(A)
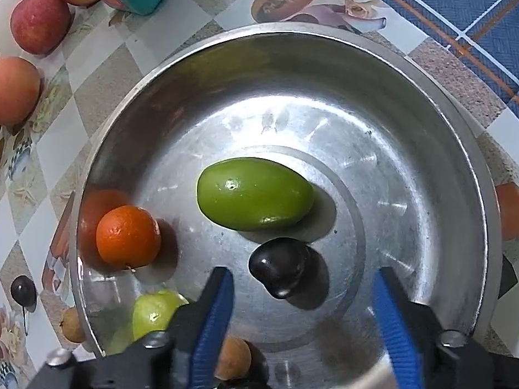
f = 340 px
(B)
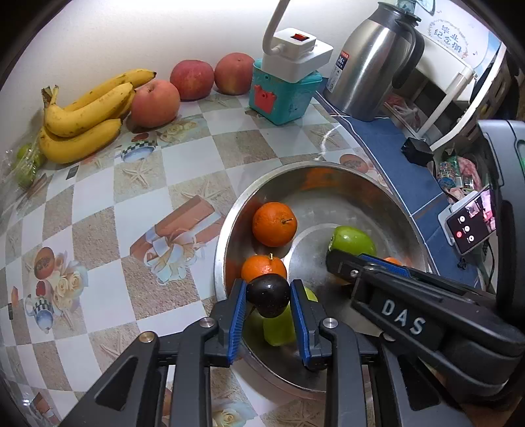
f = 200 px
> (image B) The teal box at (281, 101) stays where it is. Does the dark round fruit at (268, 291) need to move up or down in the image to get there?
up
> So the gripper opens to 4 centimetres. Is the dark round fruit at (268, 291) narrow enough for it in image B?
yes
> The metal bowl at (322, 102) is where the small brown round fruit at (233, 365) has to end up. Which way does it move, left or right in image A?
right
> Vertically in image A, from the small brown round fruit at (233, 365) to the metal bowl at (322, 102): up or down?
up
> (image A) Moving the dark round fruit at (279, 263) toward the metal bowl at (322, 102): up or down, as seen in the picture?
up
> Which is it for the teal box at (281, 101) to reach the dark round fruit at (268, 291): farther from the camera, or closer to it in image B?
closer
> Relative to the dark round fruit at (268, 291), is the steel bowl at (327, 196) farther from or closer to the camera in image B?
farther
